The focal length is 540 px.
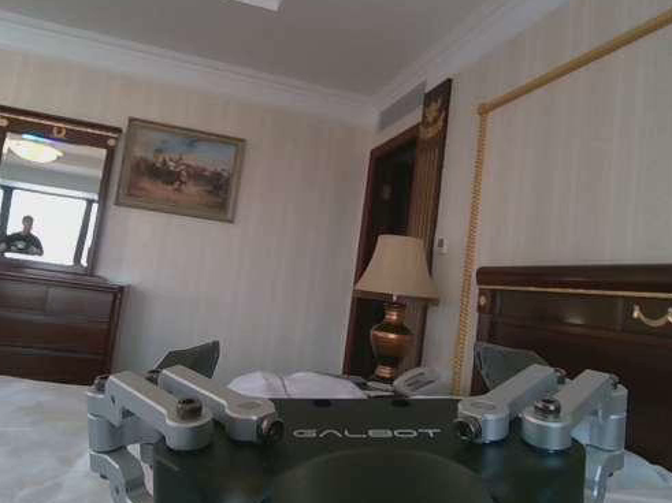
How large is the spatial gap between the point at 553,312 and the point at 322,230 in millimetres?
2281

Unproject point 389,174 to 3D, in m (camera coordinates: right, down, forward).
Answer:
(0.396, -0.577, 3.993)

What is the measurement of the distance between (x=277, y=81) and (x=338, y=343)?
1983 millimetres

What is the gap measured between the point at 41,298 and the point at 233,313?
4.057 feet

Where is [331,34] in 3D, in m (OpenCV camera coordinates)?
(-0.024, -1.294, 3.142)

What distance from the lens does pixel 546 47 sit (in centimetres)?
222.0

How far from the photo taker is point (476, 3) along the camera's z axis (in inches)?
104.37

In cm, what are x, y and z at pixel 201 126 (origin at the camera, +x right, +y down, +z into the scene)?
(-94.7, -88.5, 372.9)

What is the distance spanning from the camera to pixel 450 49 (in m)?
3.038

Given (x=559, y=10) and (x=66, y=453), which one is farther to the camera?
(x=559, y=10)

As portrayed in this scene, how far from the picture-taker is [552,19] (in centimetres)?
220.4

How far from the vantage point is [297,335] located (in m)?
3.888

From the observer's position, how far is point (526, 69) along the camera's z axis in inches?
92.01

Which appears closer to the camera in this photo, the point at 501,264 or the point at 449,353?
the point at 501,264

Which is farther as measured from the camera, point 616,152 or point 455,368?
point 455,368

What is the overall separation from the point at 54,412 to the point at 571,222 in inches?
68.12

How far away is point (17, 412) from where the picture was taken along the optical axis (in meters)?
1.232

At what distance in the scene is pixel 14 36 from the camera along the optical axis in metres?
3.354

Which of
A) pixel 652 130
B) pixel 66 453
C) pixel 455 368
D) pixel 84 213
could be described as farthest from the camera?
pixel 84 213

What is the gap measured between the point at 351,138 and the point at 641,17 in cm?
248.4

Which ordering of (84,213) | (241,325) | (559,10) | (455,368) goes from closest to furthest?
(559,10), (455,368), (84,213), (241,325)

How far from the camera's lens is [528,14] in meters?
2.370

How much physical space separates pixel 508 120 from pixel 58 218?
109.25 inches
